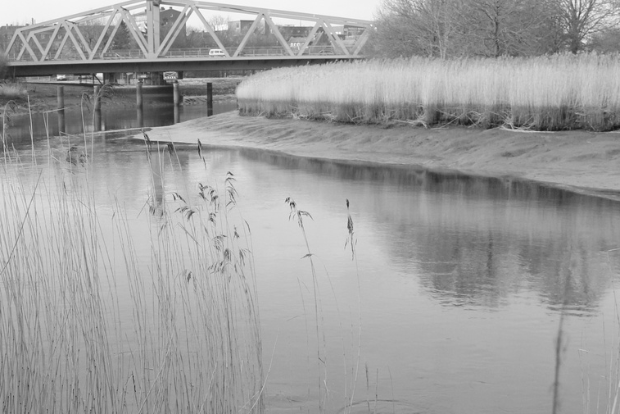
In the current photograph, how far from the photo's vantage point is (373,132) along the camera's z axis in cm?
2191

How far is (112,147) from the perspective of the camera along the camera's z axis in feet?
77.0

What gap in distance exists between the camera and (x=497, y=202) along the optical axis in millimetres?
13391

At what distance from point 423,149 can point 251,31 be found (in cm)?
4654

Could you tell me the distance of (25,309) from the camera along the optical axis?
3417mm

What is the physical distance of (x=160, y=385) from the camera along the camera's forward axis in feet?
11.2

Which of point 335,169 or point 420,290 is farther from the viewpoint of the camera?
point 335,169

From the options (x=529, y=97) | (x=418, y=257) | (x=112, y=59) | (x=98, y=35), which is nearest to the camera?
(x=418, y=257)

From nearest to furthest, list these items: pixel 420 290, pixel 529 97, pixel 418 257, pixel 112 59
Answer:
pixel 420 290 < pixel 418 257 < pixel 529 97 < pixel 112 59

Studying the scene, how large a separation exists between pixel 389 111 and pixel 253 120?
6.57 m

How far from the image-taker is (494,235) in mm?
10756

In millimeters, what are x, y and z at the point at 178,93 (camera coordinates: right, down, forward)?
(-8847, -7512, 62684)

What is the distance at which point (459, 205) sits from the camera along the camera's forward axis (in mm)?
13213

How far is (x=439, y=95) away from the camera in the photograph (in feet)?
68.2

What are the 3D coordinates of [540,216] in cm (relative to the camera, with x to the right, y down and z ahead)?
(288, 13, 1212)

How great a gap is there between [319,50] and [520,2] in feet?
99.4

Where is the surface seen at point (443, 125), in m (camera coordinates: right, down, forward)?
(2.84, -1.71, 20.62)

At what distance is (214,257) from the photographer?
177 inches

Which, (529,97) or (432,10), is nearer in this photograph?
(529,97)

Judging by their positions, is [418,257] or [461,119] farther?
[461,119]

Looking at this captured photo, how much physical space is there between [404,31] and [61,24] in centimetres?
3322

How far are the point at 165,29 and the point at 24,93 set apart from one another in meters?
66.3

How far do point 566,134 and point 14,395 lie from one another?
617 inches
